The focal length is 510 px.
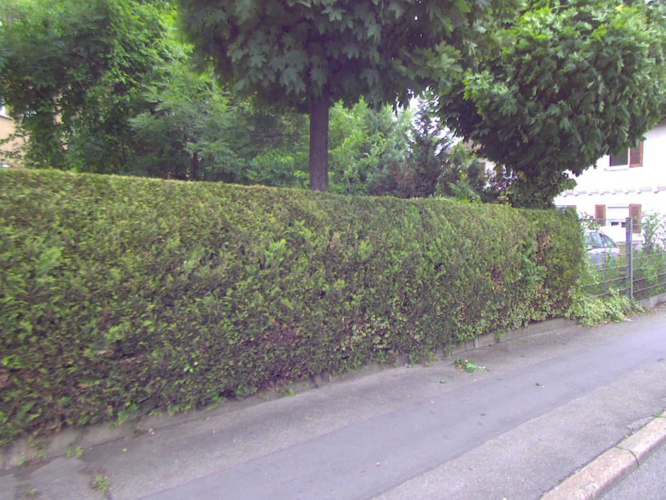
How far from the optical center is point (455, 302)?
5.31 m

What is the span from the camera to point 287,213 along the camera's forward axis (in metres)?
3.87

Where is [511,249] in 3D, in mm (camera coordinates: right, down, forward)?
(2128, -3, 6032)

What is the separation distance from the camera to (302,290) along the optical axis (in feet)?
12.9

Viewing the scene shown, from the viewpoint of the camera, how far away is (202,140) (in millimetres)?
9162

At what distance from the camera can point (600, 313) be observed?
7.87 metres

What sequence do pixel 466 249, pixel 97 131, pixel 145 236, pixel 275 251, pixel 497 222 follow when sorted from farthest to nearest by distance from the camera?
pixel 97 131 → pixel 497 222 → pixel 466 249 → pixel 275 251 → pixel 145 236

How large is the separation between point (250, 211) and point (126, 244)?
0.90 m

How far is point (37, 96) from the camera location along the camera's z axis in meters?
10.0

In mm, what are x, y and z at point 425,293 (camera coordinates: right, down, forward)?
(910, 409, 4989)

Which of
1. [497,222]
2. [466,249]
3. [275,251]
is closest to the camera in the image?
[275,251]

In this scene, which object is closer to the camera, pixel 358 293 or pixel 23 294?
pixel 23 294

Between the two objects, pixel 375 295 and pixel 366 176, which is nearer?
pixel 375 295

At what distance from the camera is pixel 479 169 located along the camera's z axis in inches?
376

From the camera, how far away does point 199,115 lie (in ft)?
26.7

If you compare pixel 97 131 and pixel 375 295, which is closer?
pixel 375 295

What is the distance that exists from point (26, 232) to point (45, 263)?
183mm

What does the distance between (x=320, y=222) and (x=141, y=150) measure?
8.02 m

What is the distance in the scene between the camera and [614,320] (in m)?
8.02

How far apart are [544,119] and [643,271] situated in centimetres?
501

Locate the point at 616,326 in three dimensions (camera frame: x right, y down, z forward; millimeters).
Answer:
(4224, 1086, 7597)

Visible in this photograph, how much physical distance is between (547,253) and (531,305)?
69cm

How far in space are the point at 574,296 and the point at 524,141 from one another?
235 cm
